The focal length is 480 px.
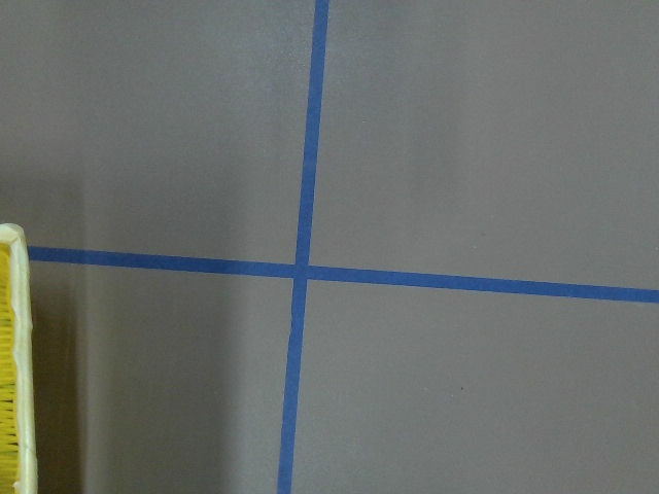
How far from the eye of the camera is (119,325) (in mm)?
337

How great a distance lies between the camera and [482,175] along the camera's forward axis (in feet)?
1.178

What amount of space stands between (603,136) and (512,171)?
0.258ft

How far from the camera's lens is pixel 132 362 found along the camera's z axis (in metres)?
0.338

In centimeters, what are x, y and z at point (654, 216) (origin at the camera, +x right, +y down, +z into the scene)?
(25.3, -2.2, 36.9)

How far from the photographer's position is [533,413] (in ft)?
1.184

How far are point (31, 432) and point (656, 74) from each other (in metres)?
0.495

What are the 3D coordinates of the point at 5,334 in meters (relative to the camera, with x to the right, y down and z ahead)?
(-0.214, 0.059, 0.312)

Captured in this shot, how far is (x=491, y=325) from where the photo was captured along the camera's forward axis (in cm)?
35.9

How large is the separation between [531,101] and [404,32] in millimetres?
110

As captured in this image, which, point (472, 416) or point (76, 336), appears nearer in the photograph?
point (76, 336)

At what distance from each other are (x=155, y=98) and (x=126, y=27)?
55mm

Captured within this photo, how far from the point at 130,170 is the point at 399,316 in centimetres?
22.3

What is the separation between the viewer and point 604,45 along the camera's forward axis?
1.203 ft

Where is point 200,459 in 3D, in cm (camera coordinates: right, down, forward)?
(-9.3, 15.4, 34.1)

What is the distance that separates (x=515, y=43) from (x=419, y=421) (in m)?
0.295

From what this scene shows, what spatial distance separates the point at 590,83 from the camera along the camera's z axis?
36.6 cm

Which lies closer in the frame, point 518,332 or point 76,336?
point 76,336

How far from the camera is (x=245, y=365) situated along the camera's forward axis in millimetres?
345

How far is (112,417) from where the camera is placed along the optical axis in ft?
1.101
